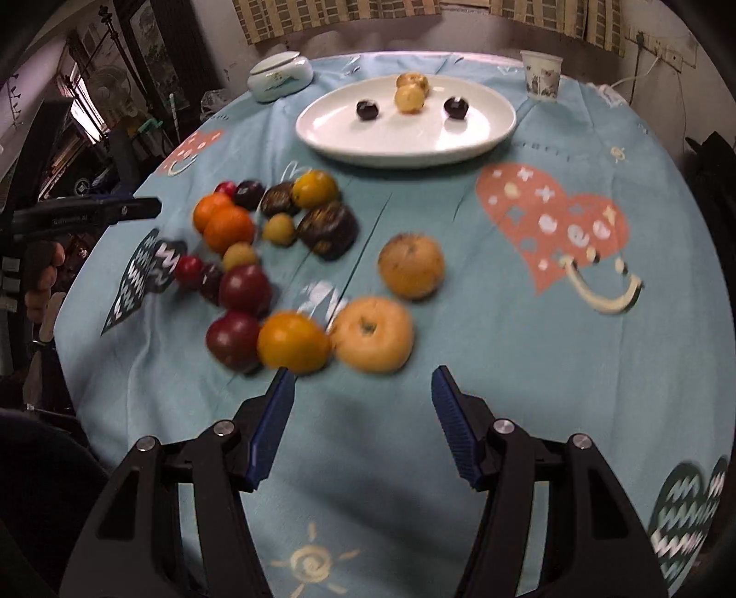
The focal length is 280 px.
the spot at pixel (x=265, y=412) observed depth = 8.4 centimetres
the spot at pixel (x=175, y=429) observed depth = 15.9 centimetres
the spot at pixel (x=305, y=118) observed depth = 28.9 centimetres
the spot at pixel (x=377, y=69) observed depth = 42.5 centimetres
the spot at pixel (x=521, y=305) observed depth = 16.3 centimetres
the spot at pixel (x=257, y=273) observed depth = 18.0 centimetres
